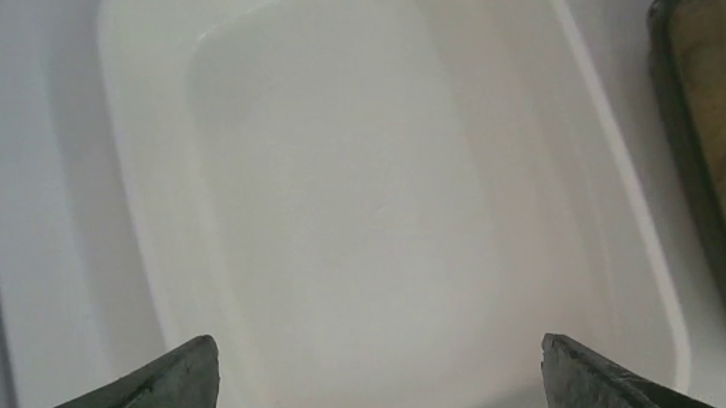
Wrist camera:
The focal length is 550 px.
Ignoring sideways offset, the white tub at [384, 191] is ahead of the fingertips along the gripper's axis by 26.9 centimeters.
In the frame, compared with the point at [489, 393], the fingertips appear higher.
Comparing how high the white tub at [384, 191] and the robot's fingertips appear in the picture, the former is higher.
